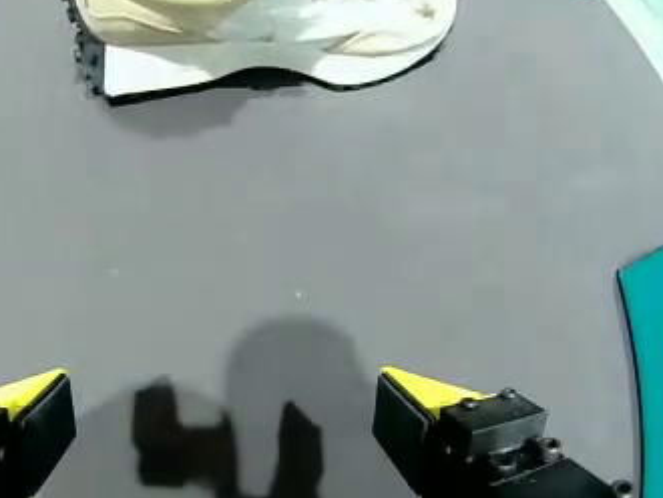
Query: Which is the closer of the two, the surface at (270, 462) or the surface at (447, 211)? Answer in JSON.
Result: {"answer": "surface at (270, 462)"}
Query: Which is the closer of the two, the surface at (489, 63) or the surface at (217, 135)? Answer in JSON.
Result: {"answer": "surface at (217, 135)"}
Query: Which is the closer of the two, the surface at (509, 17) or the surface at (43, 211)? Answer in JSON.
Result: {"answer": "surface at (43, 211)"}
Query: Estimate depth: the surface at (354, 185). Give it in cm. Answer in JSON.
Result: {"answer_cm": 26}
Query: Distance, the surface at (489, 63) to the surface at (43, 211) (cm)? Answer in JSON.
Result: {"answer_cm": 37}
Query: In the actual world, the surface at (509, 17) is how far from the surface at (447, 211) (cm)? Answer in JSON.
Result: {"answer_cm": 28}
